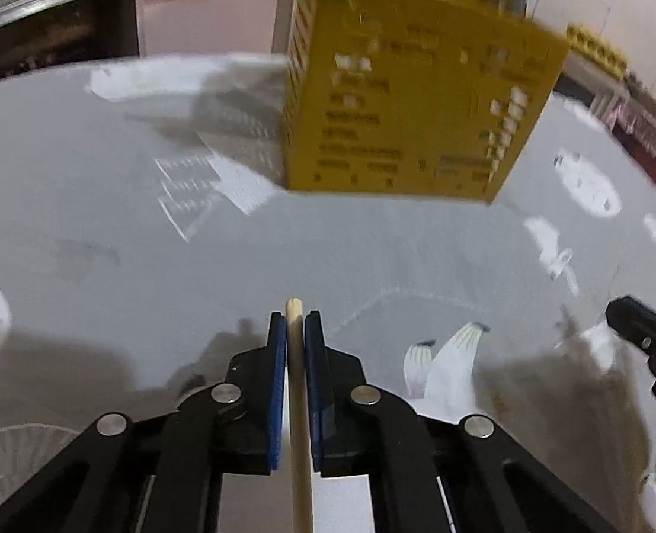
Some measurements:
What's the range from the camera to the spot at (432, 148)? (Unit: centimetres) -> 20.2 centimetres
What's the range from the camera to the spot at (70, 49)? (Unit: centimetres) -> 65.9 centimetres
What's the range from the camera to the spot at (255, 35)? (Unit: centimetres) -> 108.7 centimetres
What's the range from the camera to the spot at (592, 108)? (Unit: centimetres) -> 88.4 centimetres
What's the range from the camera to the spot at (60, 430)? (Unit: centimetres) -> 10.8 centimetres
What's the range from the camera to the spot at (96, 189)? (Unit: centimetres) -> 18.0 centimetres
